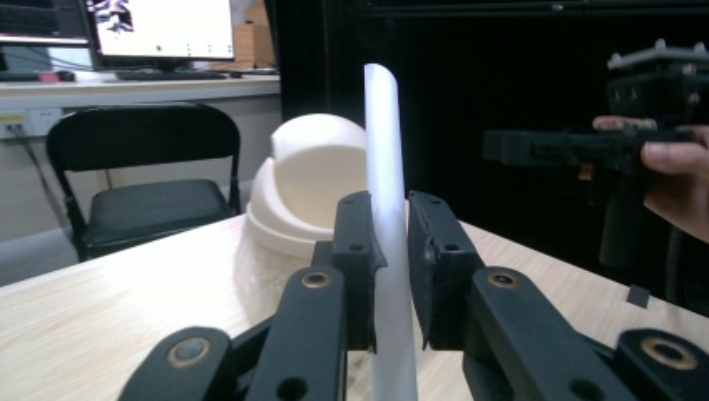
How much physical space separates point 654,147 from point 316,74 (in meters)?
1.546

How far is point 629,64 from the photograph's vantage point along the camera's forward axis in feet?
0.932

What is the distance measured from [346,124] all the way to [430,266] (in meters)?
0.253

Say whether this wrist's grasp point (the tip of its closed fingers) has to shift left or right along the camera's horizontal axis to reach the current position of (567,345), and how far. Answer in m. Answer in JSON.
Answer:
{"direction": "right", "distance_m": 0.020}

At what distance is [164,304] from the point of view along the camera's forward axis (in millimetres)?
396

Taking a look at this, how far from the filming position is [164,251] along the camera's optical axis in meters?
0.496

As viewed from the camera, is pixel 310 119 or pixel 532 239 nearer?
pixel 310 119

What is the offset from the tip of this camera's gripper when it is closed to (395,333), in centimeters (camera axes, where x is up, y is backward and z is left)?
(-2.4, 2.7, 0.0)

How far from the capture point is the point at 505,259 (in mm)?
524

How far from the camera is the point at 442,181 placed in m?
1.427

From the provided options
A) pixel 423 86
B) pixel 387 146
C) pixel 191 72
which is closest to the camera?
pixel 387 146

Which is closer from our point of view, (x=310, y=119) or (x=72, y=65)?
(x=310, y=119)

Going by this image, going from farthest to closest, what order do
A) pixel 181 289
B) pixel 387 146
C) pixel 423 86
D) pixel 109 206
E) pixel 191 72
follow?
pixel 191 72
pixel 423 86
pixel 109 206
pixel 181 289
pixel 387 146

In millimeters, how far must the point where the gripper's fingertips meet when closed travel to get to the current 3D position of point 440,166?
1350

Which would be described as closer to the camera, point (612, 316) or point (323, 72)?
point (612, 316)

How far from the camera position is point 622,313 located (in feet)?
1.401

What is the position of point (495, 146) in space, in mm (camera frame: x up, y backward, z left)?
(45, -301, -117)

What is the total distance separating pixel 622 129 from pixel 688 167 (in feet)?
0.151

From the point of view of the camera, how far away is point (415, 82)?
55.96 inches

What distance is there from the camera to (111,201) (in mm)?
1168

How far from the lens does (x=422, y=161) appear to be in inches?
58.25

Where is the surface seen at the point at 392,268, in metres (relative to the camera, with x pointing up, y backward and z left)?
(-0.017, -0.094, -0.010)

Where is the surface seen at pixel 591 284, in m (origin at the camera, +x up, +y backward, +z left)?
(-0.112, -0.478, -0.314)

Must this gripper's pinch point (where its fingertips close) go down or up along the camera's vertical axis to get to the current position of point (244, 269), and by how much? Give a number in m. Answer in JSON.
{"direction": "down", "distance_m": 0.051}

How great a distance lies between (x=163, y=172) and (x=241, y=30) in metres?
3.178

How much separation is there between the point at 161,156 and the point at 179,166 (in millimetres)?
672

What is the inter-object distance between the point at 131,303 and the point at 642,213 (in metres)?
0.494
